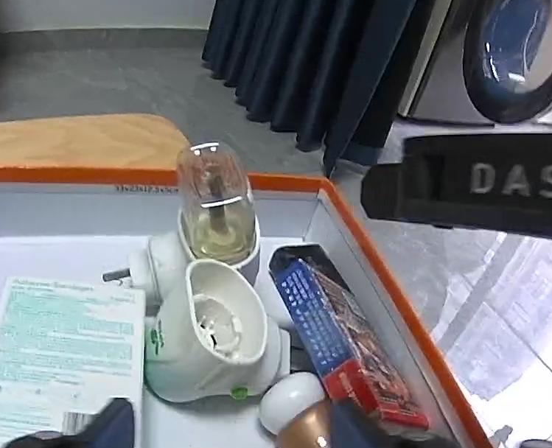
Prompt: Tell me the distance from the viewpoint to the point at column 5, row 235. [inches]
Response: approx. 11.9 inches

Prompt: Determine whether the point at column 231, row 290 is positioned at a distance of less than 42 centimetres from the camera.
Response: yes

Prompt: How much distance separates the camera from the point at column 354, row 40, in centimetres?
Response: approx. 120.7 centimetres

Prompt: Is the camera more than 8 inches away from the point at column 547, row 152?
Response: no

